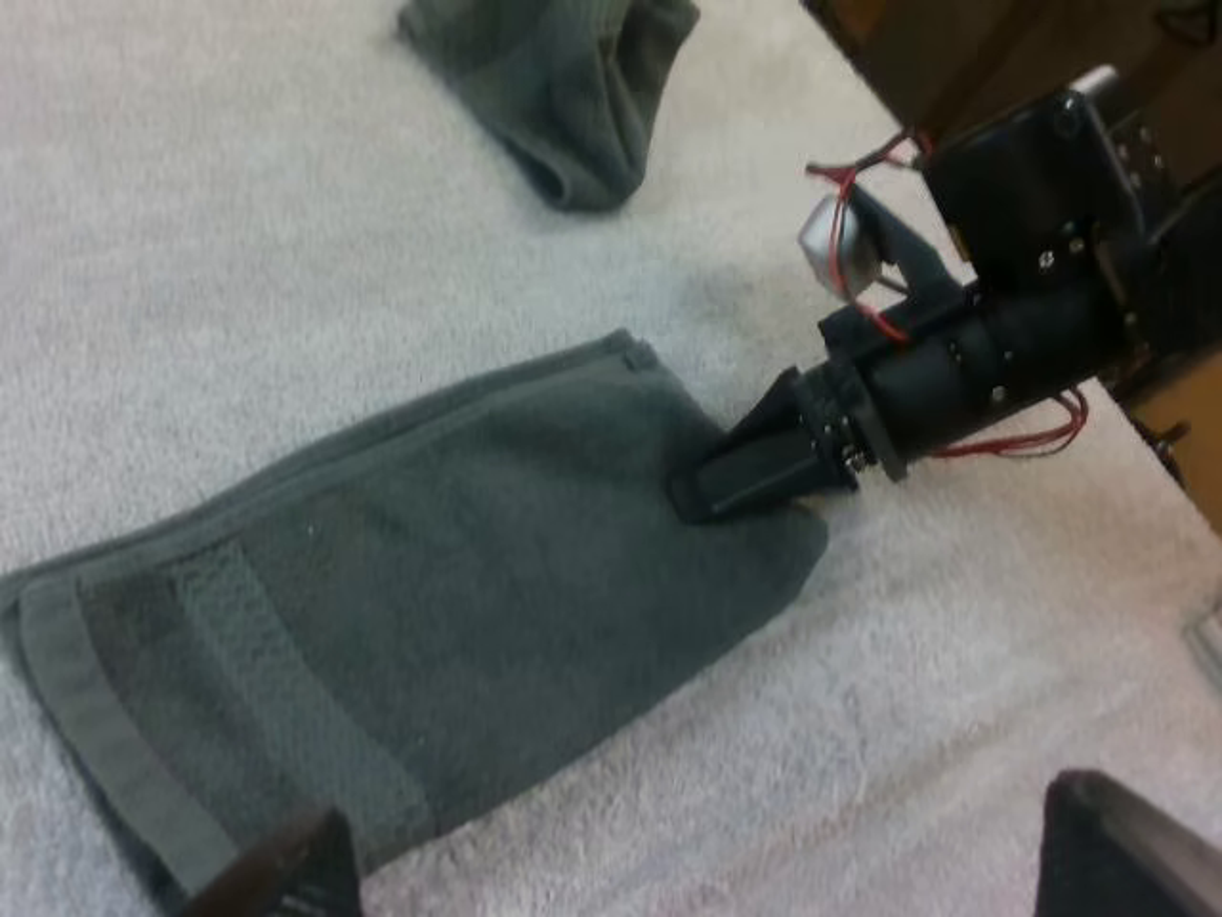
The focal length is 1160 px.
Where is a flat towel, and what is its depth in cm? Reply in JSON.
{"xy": [442, 595], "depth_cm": 37.1}
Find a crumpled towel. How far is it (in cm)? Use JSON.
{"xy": [556, 86], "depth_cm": 50.5}
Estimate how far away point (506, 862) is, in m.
0.337
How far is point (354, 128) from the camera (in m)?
0.465
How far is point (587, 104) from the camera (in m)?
0.498
